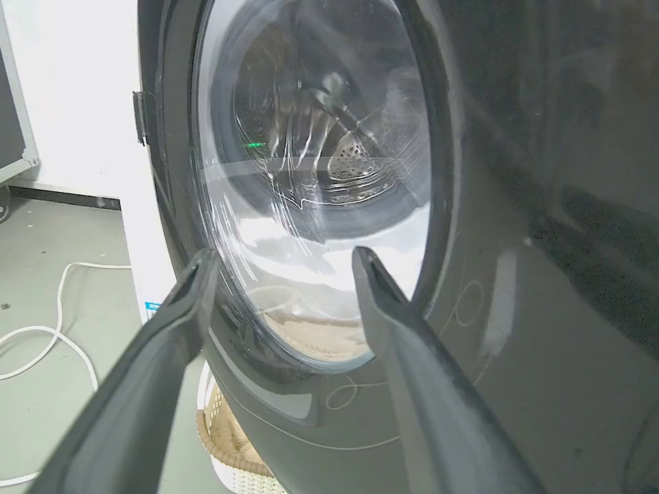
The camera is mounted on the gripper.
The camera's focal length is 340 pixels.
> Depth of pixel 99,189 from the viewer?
Close to 103.0 cm.
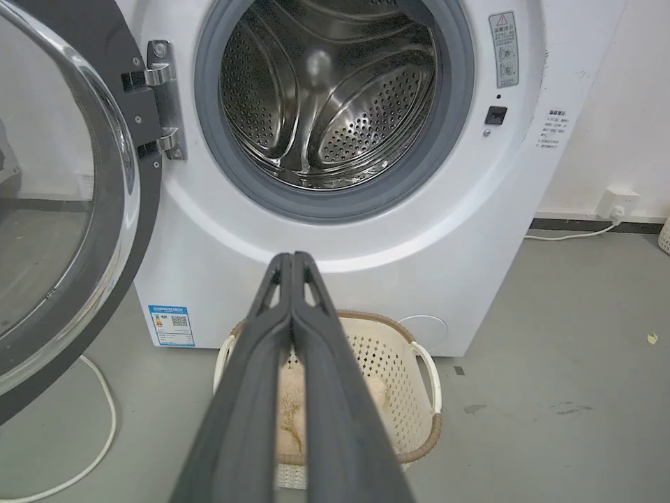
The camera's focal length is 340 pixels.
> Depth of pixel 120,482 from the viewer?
Close to 46.9 cm.
